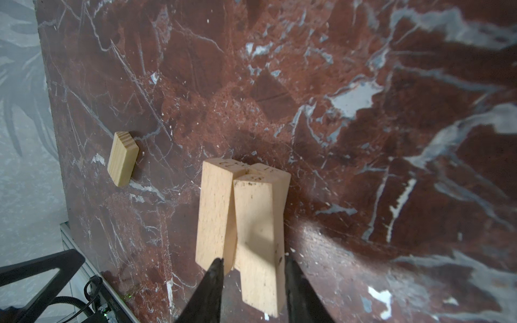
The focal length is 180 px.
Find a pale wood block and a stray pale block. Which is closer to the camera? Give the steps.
Pale wood block: at (261, 190), depth ≈ 9.7 cm
Stray pale block: at (124, 149), depth ≈ 20.1 cm
Comparison: 9.7 < 20.1
Closer: pale wood block
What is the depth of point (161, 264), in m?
0.225
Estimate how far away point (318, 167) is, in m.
0.107
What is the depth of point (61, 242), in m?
0.506
